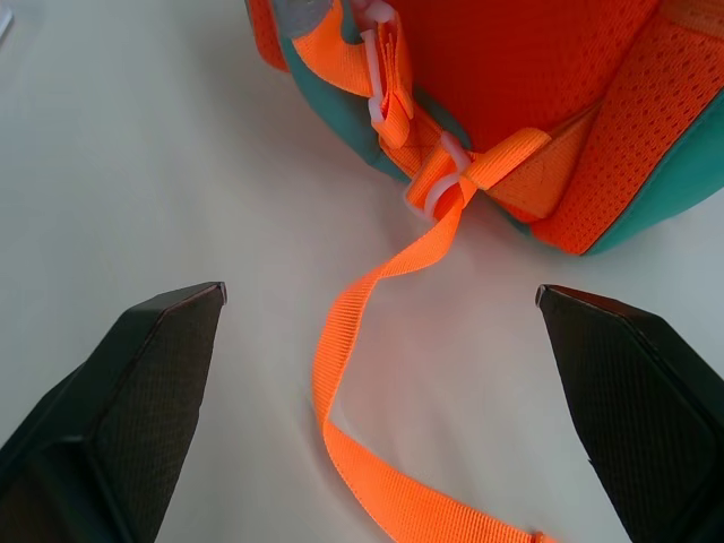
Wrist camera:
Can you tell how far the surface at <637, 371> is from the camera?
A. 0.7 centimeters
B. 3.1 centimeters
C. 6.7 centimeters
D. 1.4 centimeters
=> C
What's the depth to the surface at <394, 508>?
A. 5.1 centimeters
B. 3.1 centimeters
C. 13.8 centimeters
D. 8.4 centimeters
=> C
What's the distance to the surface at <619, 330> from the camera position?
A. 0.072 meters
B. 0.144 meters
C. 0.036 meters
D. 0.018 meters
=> A
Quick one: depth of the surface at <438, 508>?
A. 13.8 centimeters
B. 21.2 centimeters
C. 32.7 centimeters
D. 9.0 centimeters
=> A
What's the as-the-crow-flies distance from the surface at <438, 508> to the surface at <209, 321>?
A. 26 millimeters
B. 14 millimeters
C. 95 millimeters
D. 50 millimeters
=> C
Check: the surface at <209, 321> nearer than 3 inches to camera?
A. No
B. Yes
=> A
